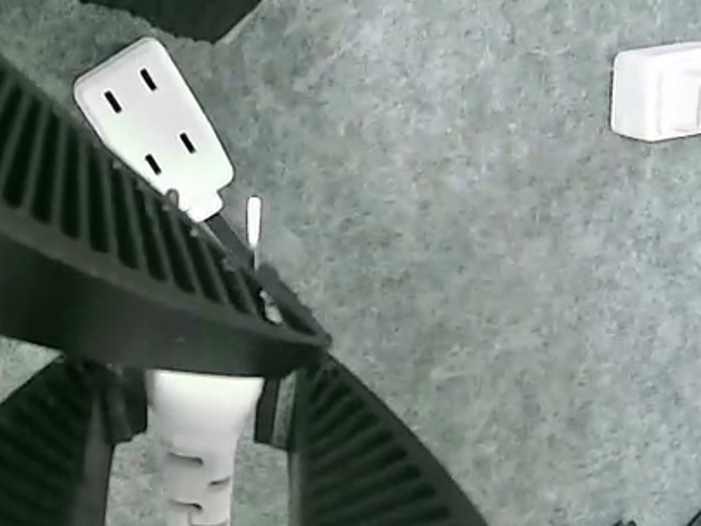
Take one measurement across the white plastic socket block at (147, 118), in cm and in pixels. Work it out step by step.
Actual span ≈ 5.8 cm
Opposite edges: (111, 59), (208, 217)
Apparent span = √((208 - 111)² + (217 - 59)²) = 185 px
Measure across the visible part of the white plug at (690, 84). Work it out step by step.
Actual span ≈ 3.1 cm
Opposite edges: (686, 44), (697, 134)
Apparent span = √((697 - 686)² + (134 - 44)²) = 91 px
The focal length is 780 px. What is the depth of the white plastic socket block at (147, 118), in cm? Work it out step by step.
Depth = focal length × actual span / apparent span = 780 × 5.8 / 185 = 24.5 cm
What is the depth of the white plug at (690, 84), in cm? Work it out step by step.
Depth = focal length × actual span / apparent span = 780 × 3.1 / 91 = 26.6 cm
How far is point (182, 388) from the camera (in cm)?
11.5
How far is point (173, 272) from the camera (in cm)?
10.0
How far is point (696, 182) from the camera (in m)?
0.303
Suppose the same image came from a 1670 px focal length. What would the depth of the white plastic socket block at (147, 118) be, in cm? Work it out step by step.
Depth = focal length × actual span / apparent span = 1670 × 5.8 / 185 = 52.4 cm
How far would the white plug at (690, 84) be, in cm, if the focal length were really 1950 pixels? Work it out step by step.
Depth = focal length × actual span / apparent span = 1950 × 3.1 / 91 = 66.4 cm
